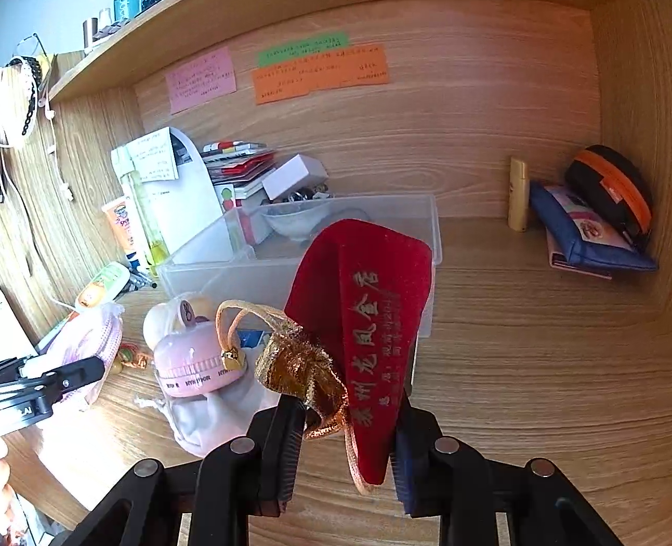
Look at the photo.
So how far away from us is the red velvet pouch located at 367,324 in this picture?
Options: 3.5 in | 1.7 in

3.5 in

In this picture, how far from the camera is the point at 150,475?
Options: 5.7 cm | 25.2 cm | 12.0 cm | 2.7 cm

5.7 cm

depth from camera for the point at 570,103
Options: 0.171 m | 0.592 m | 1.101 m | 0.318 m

0.318 m

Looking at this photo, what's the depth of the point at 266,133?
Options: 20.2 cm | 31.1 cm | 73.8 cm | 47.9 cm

47.9 cm

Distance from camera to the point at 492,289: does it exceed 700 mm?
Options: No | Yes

No

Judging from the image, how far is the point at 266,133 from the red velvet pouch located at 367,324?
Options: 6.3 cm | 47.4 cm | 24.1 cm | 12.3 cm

47.4 cm

